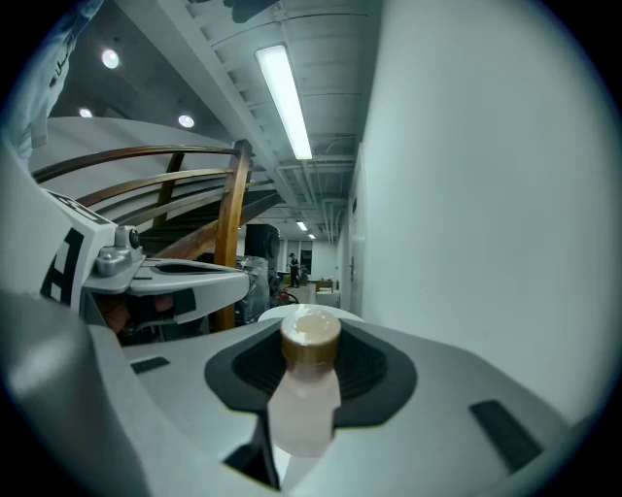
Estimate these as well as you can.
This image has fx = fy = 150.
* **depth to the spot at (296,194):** 2738 mm
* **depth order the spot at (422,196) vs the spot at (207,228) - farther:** The spot at (207,228)
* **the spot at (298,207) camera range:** 3048 mm
